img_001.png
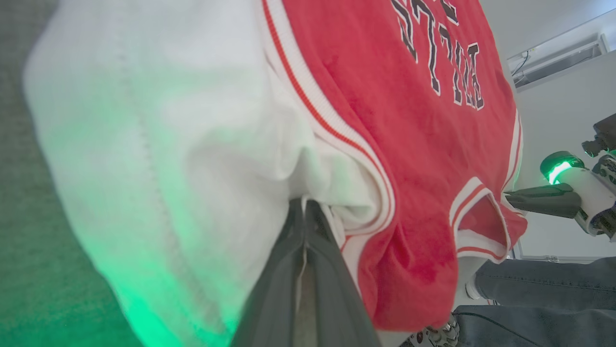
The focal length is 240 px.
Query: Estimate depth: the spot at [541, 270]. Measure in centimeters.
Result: Roughly 58.0 cm from the viewpoint.
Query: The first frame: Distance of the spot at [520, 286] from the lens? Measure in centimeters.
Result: Somewhere near 59.5 cm.
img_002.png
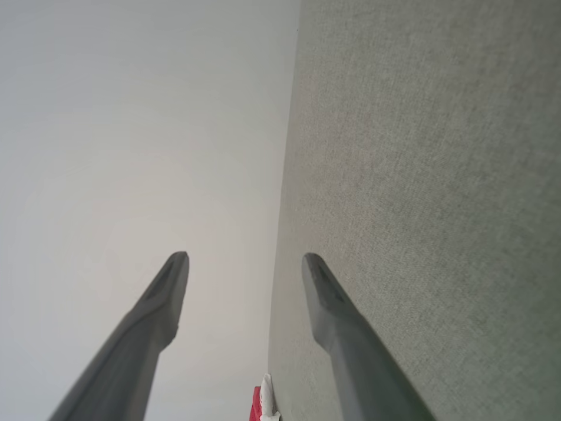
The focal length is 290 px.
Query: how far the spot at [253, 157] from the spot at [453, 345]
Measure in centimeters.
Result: ~45.9 cm
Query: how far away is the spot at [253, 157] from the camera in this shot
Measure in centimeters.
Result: Somewhere near 55.4 cm.
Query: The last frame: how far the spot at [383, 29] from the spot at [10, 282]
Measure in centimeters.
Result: approx 76.9 cm
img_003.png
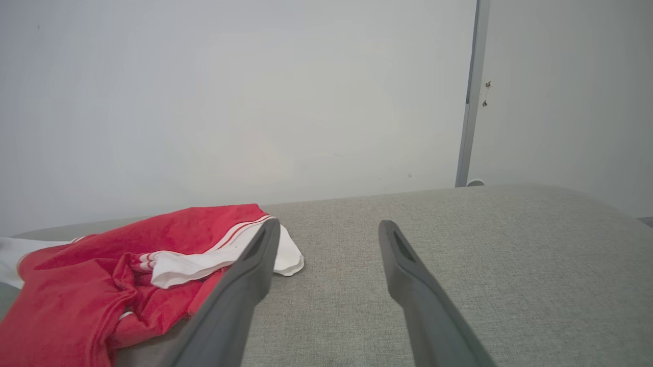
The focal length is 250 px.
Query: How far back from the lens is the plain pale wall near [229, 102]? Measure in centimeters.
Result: Roughly 45.1 cm from the viewpoint.
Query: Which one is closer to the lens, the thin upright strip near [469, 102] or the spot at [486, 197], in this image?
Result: That would be the spot at [486, 197].
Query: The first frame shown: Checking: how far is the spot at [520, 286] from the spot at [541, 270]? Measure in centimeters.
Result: It comes to 6.8 cm.
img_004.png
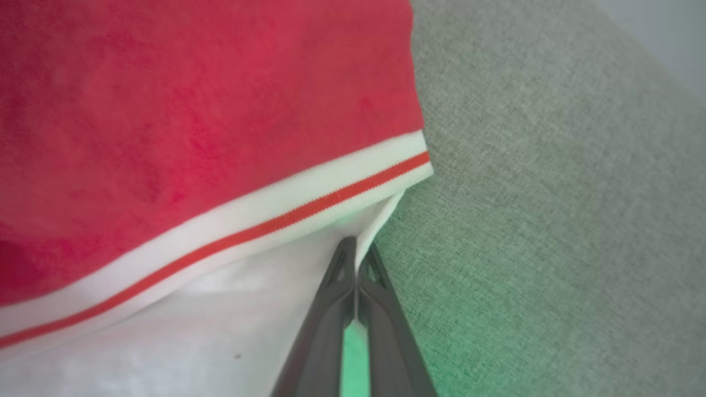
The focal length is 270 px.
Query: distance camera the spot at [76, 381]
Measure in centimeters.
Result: I'd say 8.2 cm.
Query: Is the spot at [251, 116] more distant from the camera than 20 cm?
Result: No
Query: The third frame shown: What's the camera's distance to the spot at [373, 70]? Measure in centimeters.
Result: Its depth is about 43.4 cm.
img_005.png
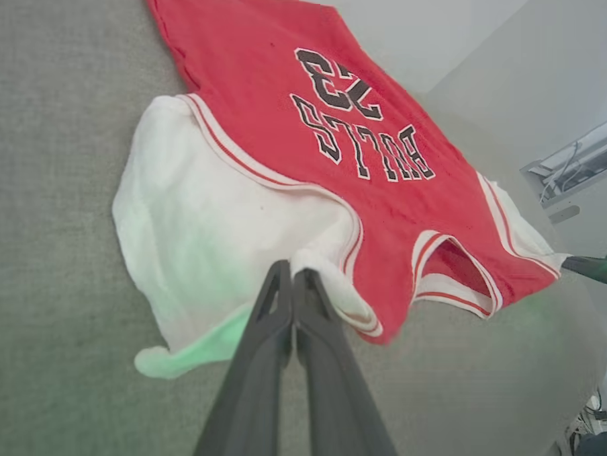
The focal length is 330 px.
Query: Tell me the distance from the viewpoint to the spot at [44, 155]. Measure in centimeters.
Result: 14.9 cm, roughly.
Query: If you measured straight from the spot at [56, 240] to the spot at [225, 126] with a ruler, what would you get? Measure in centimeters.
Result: Roughly 11.1 cm.
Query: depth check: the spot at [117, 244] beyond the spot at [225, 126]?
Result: No
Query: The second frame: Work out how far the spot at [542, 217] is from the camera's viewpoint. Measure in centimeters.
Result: 10.6 cm.
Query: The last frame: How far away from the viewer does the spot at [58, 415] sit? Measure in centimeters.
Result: Looks like 11.8 cm.
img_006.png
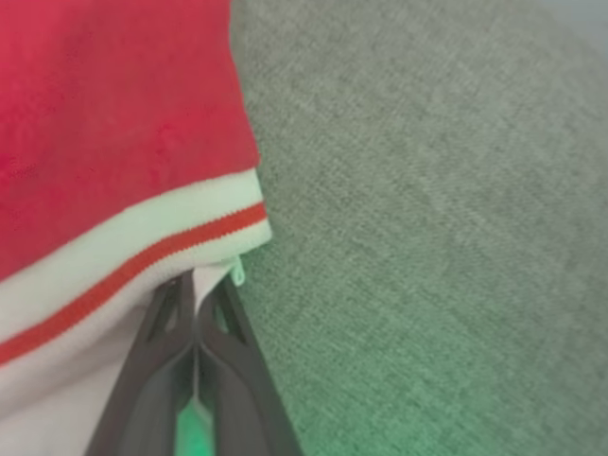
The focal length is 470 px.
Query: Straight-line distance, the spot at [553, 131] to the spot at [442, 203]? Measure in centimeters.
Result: Straight line: 3.5 cm.
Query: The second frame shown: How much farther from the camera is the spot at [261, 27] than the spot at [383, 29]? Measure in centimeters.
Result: The spot at [261, 27] sits 28.8 cm further back.
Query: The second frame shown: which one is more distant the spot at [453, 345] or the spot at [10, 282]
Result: The spot at [10, 282] is the farther one.
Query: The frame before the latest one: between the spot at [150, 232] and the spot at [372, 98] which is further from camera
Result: It's the spot at [372, 98].
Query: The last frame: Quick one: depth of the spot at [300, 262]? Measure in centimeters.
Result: About 10.3 cm from the camera.
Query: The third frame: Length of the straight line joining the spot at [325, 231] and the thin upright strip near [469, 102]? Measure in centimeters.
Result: They're about 38.7 cm apart.
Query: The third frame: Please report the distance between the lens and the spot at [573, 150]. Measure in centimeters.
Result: The spot at [573, 150] sits about 52.7 cm away.
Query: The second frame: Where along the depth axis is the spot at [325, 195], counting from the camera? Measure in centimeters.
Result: That's 27.0 cm.
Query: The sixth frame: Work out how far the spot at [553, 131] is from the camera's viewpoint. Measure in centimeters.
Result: That's 12.7 cm.
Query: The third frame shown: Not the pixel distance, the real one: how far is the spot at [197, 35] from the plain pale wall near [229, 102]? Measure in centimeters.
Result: Approximately 11.4 cm.
